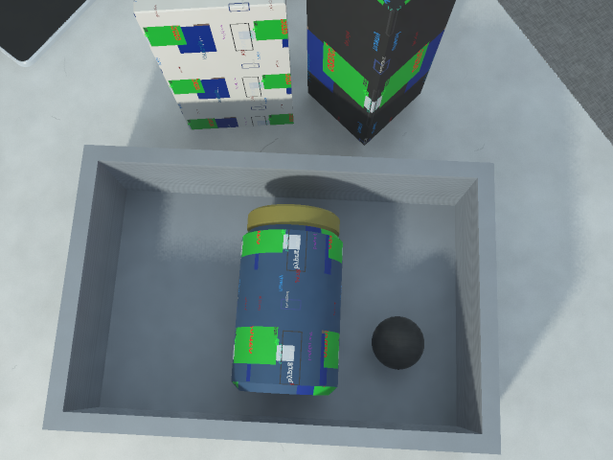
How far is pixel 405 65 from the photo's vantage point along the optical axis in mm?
430

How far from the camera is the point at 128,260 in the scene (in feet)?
1.634

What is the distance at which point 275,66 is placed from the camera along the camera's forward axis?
43.0cm

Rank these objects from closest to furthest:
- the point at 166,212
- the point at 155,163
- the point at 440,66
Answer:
the point at 155,163 → the point at 166,212 → the point at 440,66

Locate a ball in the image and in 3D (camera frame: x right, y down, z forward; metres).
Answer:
(397, 342), at (0.067, 0.082, 0.441)

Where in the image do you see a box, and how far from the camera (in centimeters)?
(222, 58), 41.6 centimeters

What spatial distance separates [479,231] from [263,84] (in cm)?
19.1

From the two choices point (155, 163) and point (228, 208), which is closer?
point (155, 163)

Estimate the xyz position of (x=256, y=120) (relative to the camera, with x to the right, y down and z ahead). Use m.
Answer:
(-0.043, -0.093, 0.516)

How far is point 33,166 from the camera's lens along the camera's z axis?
0.521 meters

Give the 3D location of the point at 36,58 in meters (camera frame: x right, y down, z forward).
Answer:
(-0.241, -0.153, 0.542)

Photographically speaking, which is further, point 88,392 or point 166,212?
point 166,212

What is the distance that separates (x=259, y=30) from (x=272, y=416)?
28.2cm

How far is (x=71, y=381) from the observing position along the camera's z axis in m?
0.413

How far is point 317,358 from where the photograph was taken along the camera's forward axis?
0.410m

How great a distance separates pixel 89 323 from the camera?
441 mm

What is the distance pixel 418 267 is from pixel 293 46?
0.228 metres

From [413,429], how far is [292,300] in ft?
0.385

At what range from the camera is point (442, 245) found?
499 mm
